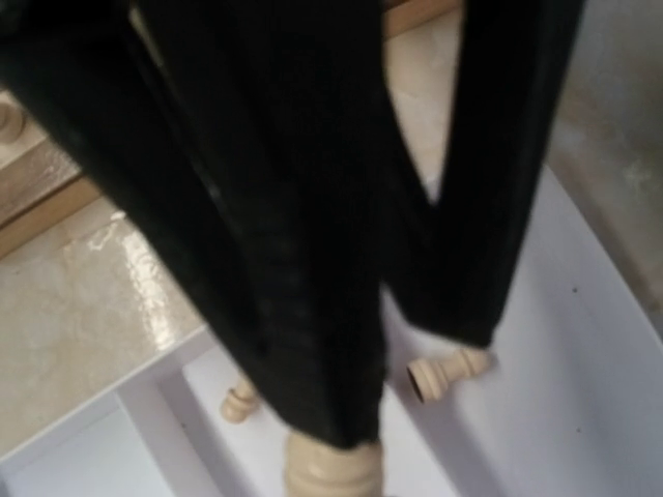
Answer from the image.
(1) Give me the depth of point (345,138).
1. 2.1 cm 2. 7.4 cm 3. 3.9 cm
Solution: 3.
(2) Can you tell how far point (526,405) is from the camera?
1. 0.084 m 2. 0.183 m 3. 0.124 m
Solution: 2.
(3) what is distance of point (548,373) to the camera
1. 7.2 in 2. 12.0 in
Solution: 1.
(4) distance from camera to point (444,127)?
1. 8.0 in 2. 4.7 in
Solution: 1.
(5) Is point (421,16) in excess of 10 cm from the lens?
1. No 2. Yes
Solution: 2.
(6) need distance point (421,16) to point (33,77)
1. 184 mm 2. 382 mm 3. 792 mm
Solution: 1.
